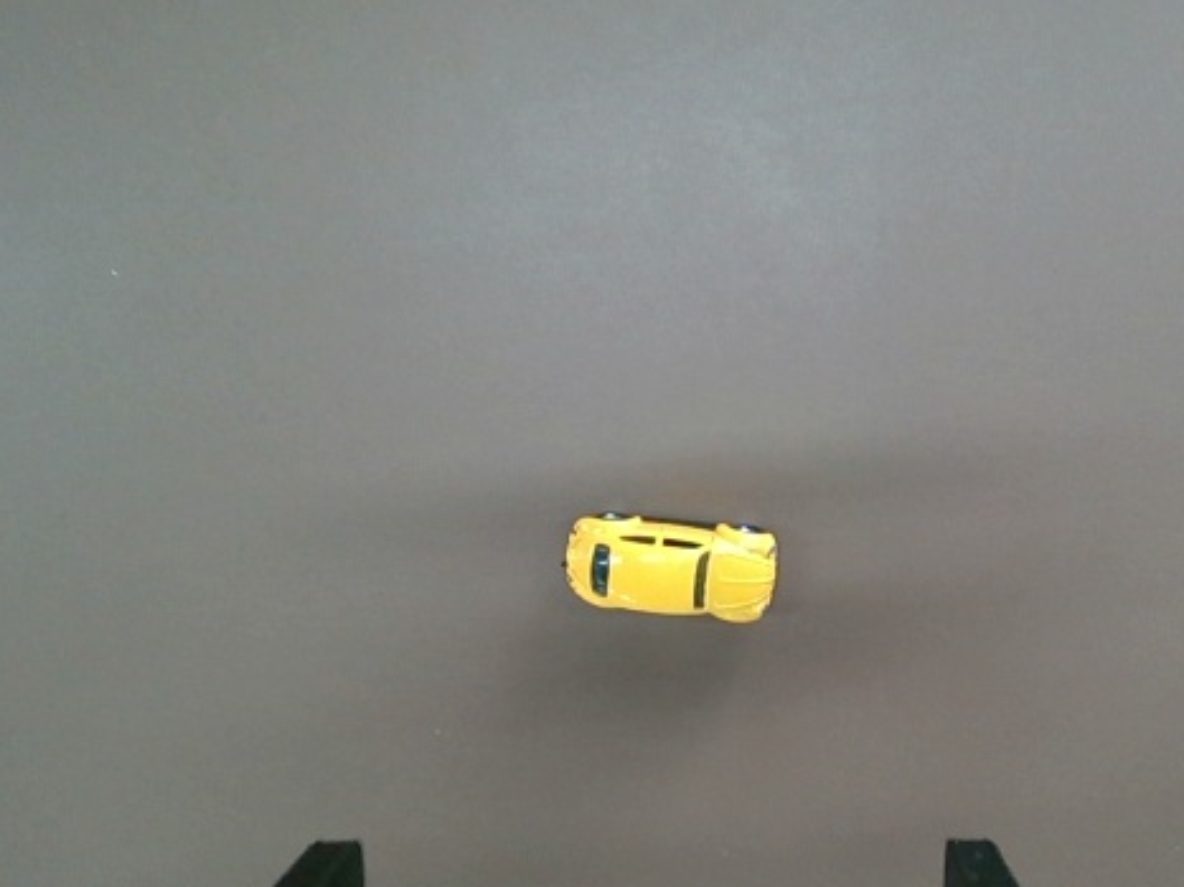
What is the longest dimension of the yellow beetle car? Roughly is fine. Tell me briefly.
The true length of the yellow beetle car, not its pixel size, is 0.11 meters.

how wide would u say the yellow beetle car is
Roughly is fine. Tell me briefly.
Edge to edge, the yellow beetle car spans 0.05 meters.

